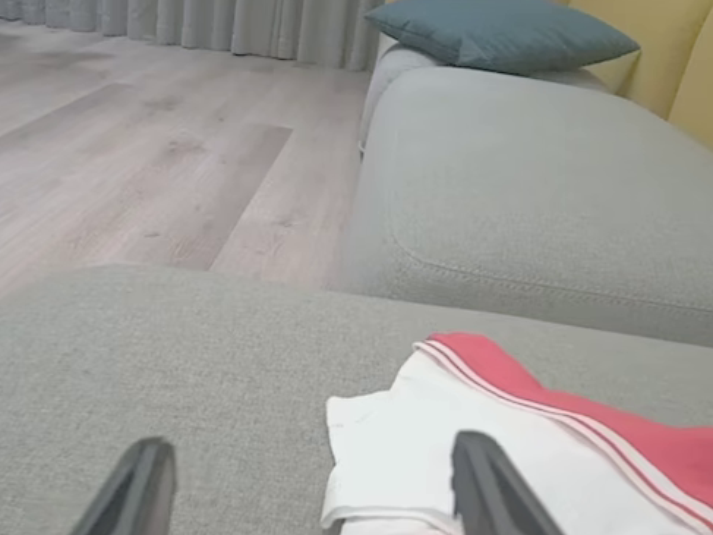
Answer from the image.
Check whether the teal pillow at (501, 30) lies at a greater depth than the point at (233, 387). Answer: yep
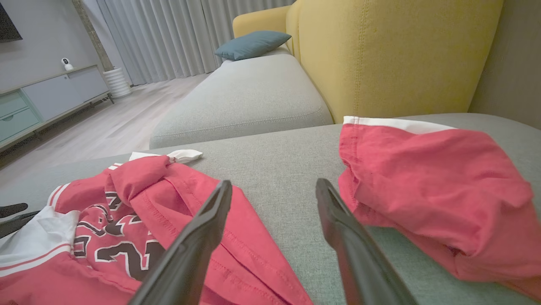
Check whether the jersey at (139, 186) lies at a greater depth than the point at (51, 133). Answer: nope
